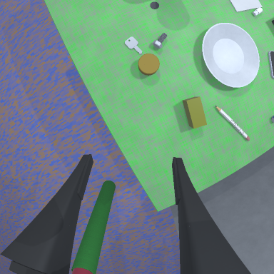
> Compute the depth of the pencil located at x=233, y=123 in camera coordinates.
36.1 centimeters
> How far is the key located at x=133, y=44 from me, looking through this camera?
33.2 centimeters
> How far apart are the key located at x=133, y=44 and the pencil located at x=233, y=123 in real space, point to point?
28.6 centimeters
> Quick one: depth of the block located at x=195, y=112?
33.2 centimeters
> What is the direct line distance between the coin located at x=154, y=5 and the cylinder located at x=148, y=64?
15.3 centimeters
> How much distance lies between the block located at x=195, y=112 and the point at x=8, y=83, point to point?
128.9 centimeters
> If you stretched a string from the bolt located at x=160, y=40 straight to the plate located at x=230, y=55, how long would it be?
16.7 centimeters
